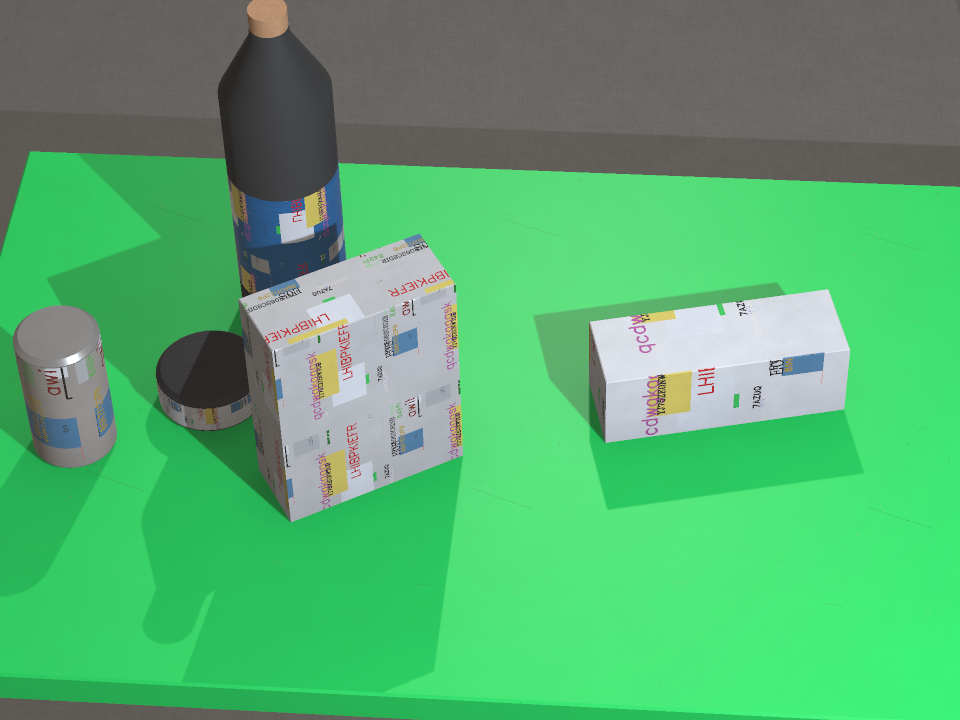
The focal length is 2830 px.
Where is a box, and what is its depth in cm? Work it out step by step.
Position in the image: (354, 376)
Endpoints: (252, 415), (457, 340)
Size in the image = sqrt((457 - 252)**2 + (415 - 340)**2) = 218 px
True size ~ 16.7 cm
Depth = focal length * true size / size in the image = 2830 * 16.7 / 218 = 216.8 cm
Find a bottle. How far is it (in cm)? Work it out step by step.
Position in the image: (280, 154)
Endpoints: (225, 151), (335, 138)
Size in the image = sqrt((335 - 225)**2 + (151 - 138)**2) = 111 px
True size ~ 8.6 cm
Depth = focal length * true size / size in the image = 2830 * 8.6 / 111 = 219.3 cm
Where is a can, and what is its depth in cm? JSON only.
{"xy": [205, 381], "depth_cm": 223.2}
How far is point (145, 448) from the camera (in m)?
2.231
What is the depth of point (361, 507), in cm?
218.4
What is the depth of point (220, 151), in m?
3.392
